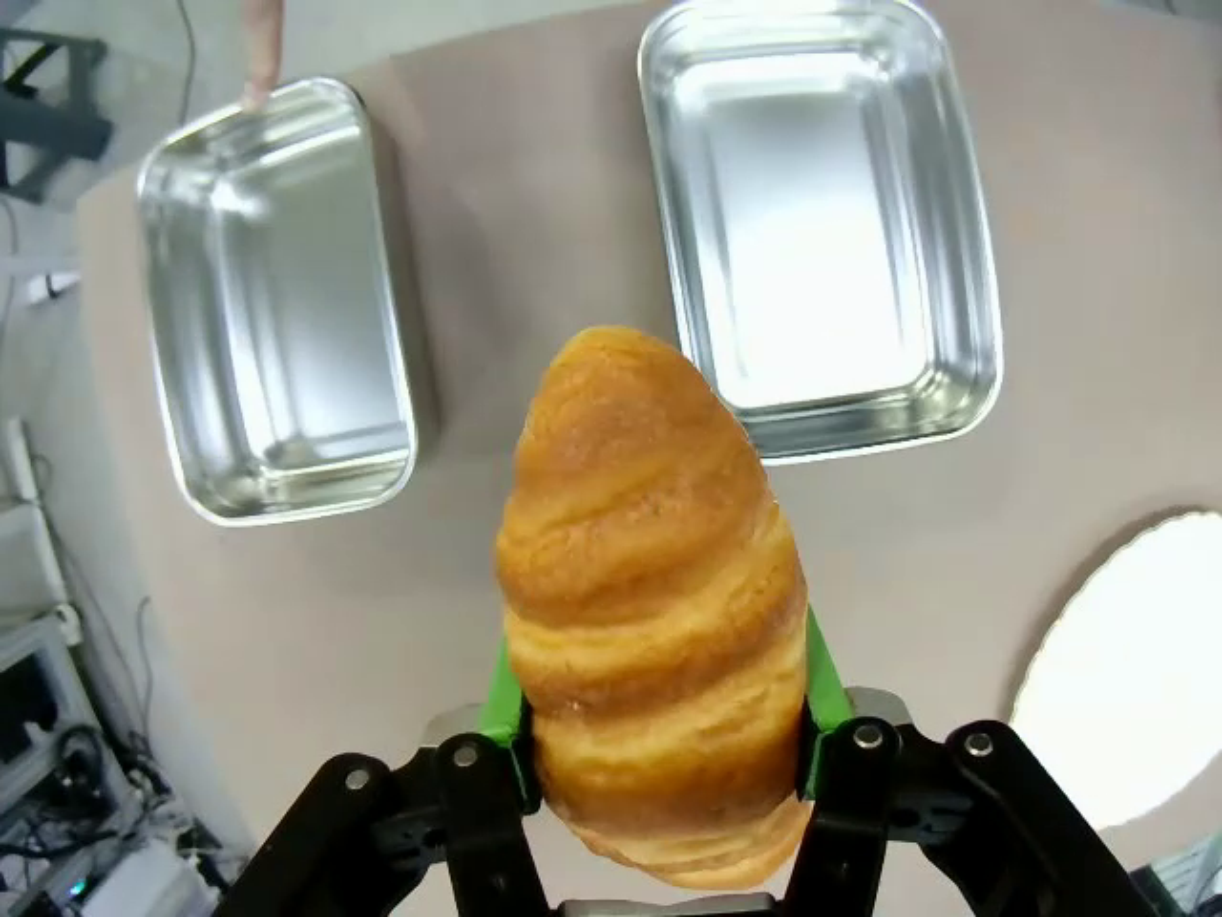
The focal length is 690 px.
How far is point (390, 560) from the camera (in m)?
0.340
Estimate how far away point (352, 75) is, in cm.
28.5
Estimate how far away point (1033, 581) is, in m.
0.320
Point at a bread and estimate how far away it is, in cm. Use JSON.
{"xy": [652, 572], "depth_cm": 10.4}
